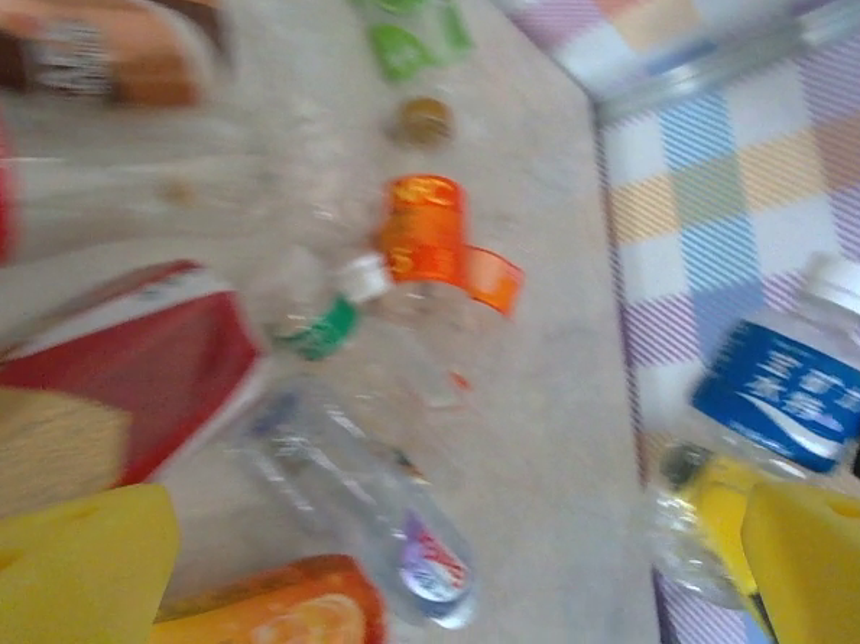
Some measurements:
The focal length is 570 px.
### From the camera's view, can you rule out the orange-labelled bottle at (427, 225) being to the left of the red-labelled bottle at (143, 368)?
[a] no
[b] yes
[b] yes

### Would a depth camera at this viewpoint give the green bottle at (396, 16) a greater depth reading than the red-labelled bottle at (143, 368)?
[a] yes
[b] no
[a] yes

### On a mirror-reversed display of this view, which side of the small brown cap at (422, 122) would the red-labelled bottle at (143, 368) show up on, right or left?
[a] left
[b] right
[b] right

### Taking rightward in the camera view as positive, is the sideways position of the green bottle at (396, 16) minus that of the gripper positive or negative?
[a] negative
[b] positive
[a] negative

